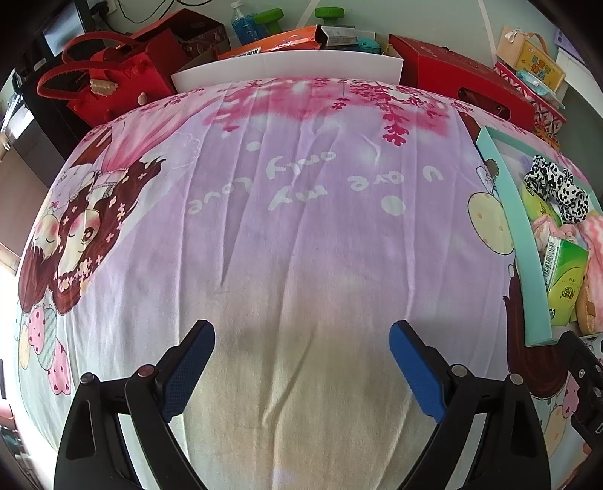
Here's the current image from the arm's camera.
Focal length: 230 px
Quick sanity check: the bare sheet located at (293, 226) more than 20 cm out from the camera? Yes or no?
no
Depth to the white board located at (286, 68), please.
about 27.6 cm
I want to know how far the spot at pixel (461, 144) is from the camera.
about 18.9 cm
